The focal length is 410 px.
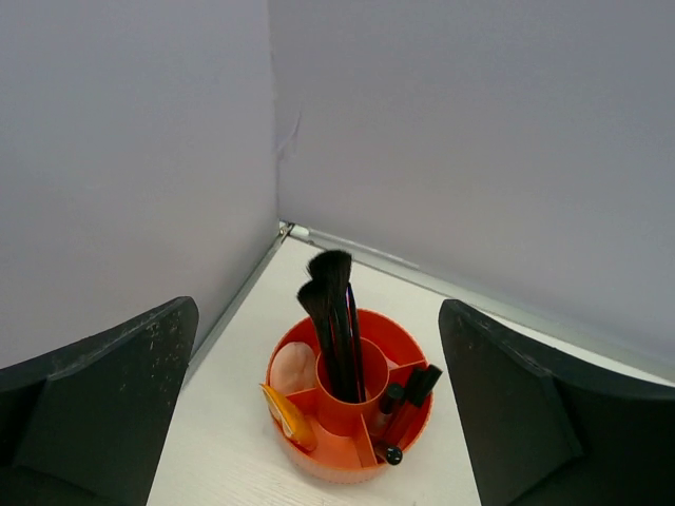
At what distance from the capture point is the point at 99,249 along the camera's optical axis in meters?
0.310

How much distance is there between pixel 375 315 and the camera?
416 millimetres

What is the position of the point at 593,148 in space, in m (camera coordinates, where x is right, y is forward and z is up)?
(0.232, 0.363, 0.099)

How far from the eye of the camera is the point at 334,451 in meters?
0.376

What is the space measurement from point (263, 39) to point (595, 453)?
1.453ft

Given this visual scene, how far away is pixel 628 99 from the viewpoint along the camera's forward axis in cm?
32.3

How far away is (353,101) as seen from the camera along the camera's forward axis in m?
0.434

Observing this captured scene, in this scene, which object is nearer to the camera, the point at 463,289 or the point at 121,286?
the point at 121,286

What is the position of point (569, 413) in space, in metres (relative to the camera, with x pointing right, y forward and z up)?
(0.040, 0.069, -0.026)

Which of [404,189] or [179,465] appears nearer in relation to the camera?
[179,465]

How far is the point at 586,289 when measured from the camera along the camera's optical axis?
491mm

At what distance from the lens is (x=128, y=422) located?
3.99 inches

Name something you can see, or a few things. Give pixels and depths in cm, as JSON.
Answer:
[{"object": "pink round compact", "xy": [292, 366], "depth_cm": 38.2}, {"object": "orange round holder", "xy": [343, 464], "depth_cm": 36.9}, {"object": "orange-white tube", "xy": [286, 413], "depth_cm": 33.6}]

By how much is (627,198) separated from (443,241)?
0.204 metres

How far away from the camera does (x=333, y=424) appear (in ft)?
1.202

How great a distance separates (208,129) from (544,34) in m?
0.293

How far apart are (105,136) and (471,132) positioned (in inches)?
12.59

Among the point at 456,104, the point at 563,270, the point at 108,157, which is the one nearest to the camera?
the point at 108,157
